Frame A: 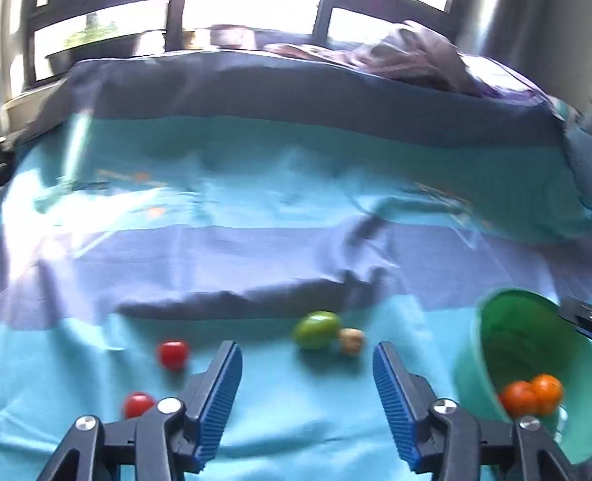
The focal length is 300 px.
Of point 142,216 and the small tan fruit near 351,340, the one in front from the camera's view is the small tan fruit near 351,340.
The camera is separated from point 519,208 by 0.555m.
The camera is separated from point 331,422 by 0.215m.
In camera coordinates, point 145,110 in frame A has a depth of 0.466m.
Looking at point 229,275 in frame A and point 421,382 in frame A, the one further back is point 229,275 in frame A.
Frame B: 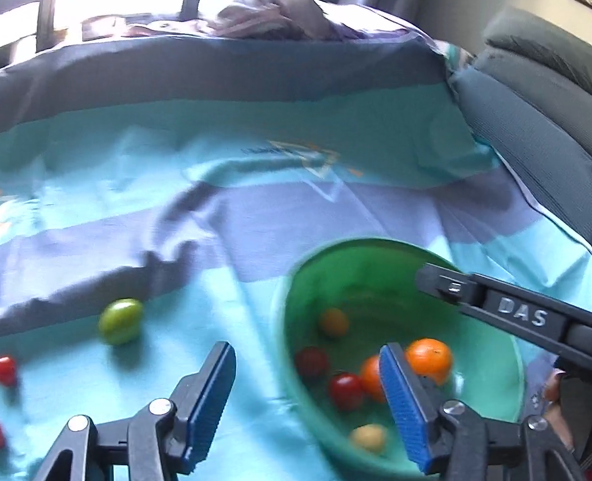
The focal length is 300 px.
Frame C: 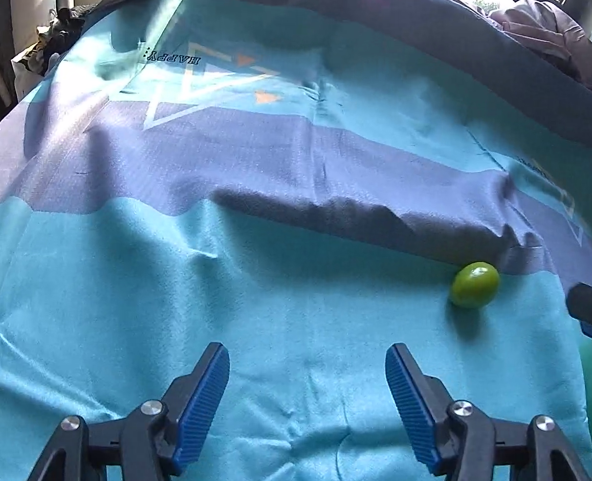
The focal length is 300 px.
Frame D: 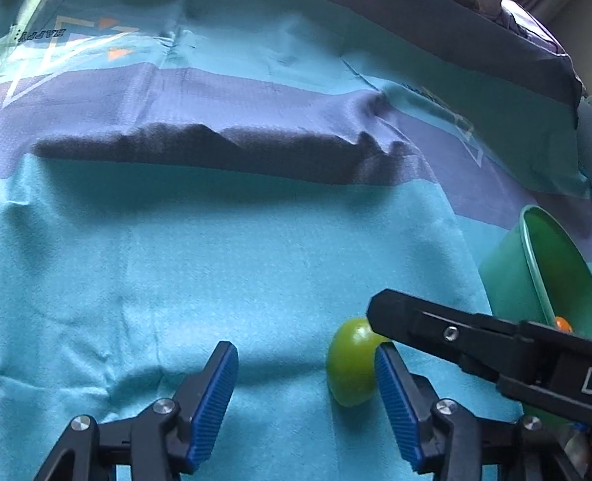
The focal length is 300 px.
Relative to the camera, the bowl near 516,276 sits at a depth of 0.160m.
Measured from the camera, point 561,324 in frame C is 0.168m away.
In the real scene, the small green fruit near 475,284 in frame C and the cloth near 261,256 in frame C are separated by 0.147m, point to point.
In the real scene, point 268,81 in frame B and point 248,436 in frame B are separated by 0.584m, point to point.
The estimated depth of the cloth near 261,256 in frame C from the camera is 0.180m.
